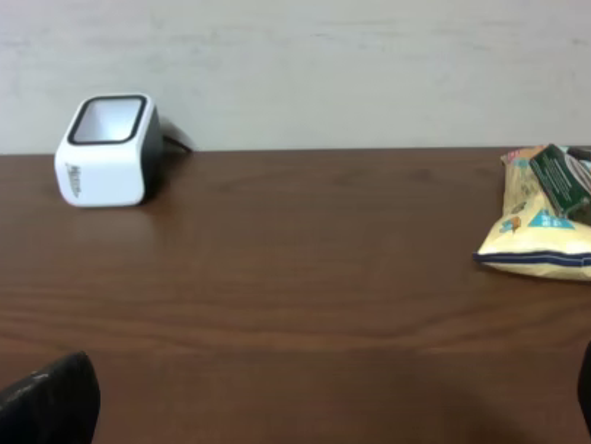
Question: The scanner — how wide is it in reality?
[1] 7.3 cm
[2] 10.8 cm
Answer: [2] 10.8 cm

